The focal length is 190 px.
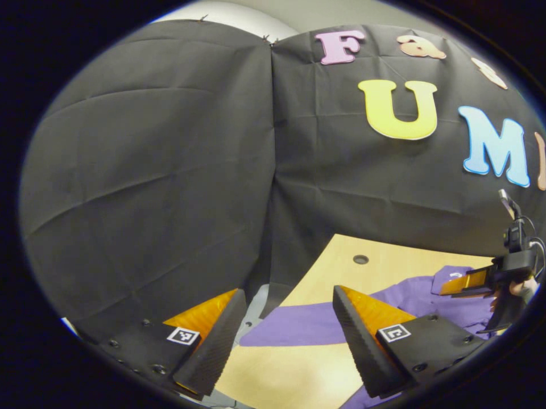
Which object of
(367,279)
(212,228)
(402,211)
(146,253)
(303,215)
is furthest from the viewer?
(303,215)

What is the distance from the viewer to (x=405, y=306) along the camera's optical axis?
0.318 meters

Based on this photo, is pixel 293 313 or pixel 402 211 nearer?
pixel 293 313

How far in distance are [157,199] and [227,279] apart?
0.587 meters

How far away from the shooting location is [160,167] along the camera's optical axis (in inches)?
22.88

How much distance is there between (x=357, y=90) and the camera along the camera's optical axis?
66.4 cm

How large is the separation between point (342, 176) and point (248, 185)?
1.625ft

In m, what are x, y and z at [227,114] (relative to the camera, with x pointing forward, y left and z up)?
(0.786, 0.241, 0.513)

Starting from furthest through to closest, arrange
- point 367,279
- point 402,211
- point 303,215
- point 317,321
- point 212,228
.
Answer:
point 303,215, point 212,228, point 402,211, point 367,279, point 317,321

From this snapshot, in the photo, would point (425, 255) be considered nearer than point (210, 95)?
Yes

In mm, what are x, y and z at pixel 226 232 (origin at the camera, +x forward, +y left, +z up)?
(871, 236, -158)

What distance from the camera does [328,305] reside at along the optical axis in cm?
39.3

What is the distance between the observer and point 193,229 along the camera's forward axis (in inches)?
28.35

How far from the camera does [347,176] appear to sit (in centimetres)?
81.2

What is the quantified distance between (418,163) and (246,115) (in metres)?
0.904

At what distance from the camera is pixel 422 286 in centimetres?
36.3

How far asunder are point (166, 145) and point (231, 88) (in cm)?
51.2

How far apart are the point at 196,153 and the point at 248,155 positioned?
12.51 inches

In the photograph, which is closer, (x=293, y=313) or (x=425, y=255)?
(x=293, y=313)

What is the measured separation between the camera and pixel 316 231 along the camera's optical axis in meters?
0.998

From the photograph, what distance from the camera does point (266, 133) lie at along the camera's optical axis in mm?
1037

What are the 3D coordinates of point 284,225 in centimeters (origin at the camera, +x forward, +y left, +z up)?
(115.4, -7.1, -15.6)

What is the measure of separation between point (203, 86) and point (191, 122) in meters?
0.237
